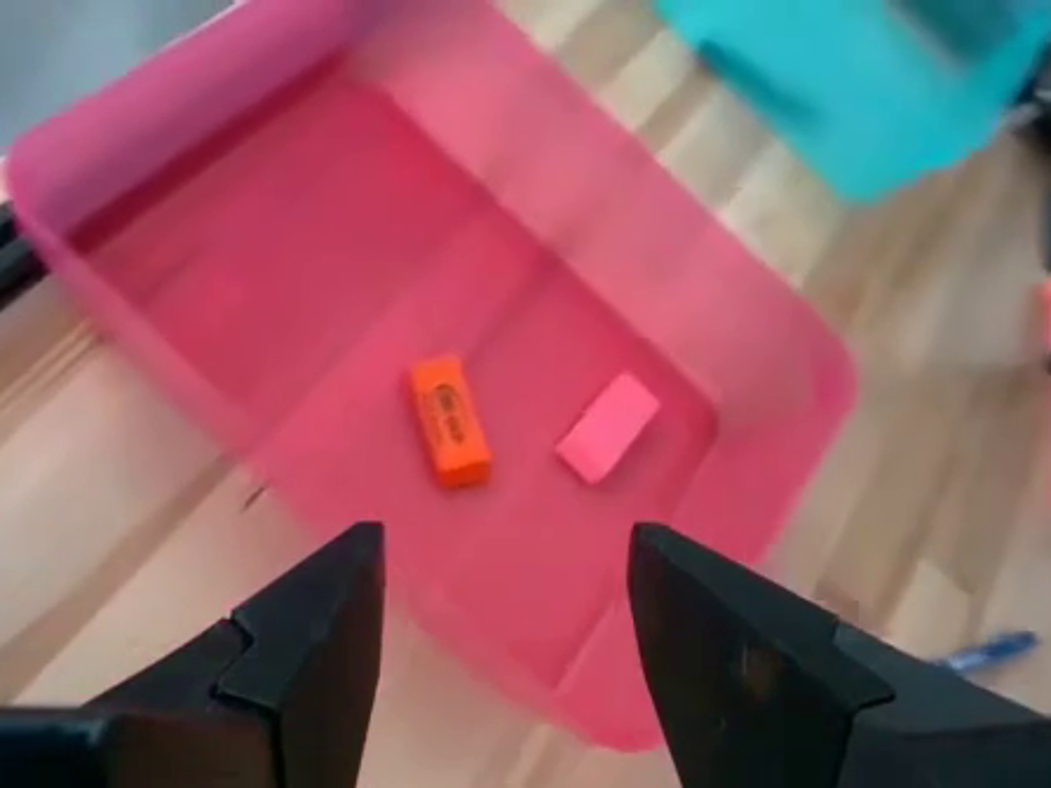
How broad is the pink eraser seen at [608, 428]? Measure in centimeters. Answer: Roughly 2.5 cm.
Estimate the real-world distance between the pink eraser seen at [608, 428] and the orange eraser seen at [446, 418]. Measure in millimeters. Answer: It's about 73 mm.
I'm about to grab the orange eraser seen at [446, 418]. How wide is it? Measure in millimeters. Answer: Around 23 mm across.
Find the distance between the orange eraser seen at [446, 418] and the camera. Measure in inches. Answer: About 11.5 in.
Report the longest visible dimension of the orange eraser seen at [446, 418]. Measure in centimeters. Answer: It's about 5.1 cm long.
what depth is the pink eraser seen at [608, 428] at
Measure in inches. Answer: The depth is 12.6 in.
